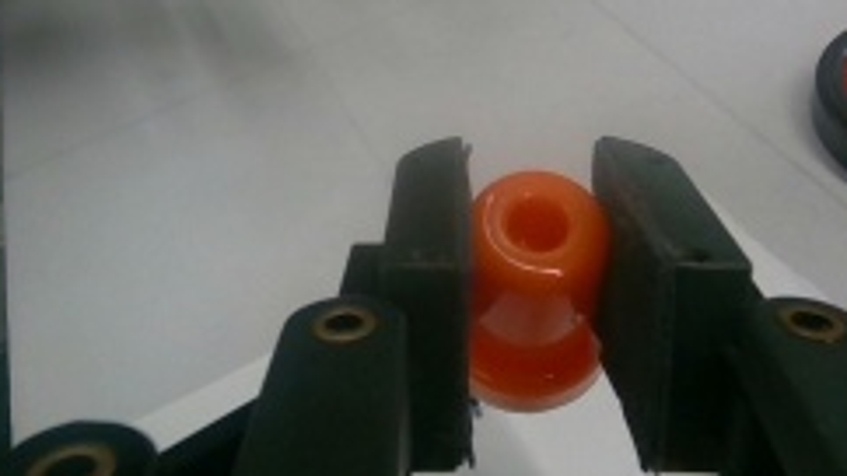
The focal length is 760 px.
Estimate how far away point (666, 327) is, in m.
0.068
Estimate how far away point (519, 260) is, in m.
0.082
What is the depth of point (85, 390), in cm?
18.3
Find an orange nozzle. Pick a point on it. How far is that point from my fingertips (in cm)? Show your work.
Where the fingertips would meet: pixel (524, 204), depth: about 11.2 cm
Orange nozzle: pixel (540, 229), depth: about 8.5 cm
Ahead = object depth - fingertip depth = 8.5 - 11.2 = -2.7 cm
Right of the fingertips: about 0.0 cm
Down from the fingertips: about 0.1 cm
Total distance = sqrt(ahead^2 + right^2 + down^2) = sqrt((-2.7)^2 + 0.0^2 + 0.1^2) = 2.7 cm
